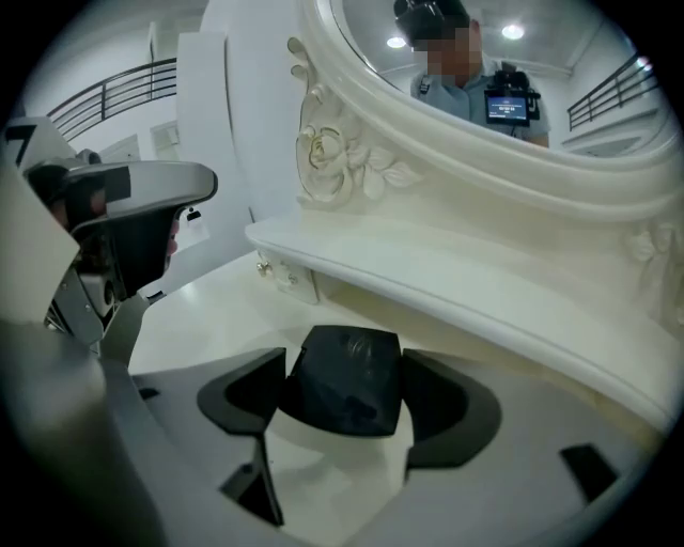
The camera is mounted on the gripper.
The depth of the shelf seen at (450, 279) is 9.1 centimetres.
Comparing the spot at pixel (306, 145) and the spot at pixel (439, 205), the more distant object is the spot at pixel (306, 145).
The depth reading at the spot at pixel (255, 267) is 31.8 centimetres.
